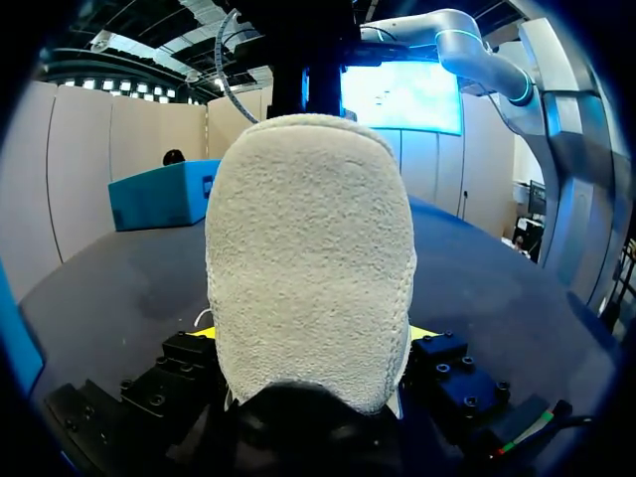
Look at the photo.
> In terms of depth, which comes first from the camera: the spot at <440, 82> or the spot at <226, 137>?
The spot at <440, 82>
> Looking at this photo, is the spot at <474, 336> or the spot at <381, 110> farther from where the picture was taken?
The spot at <381, 110>
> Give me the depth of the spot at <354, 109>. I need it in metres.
1.55 m
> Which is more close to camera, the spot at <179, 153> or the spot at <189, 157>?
The spot at <179, 153>
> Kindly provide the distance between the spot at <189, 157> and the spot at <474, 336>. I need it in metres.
3.01 m
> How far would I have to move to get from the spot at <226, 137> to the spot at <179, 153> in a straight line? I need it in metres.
1.17 m
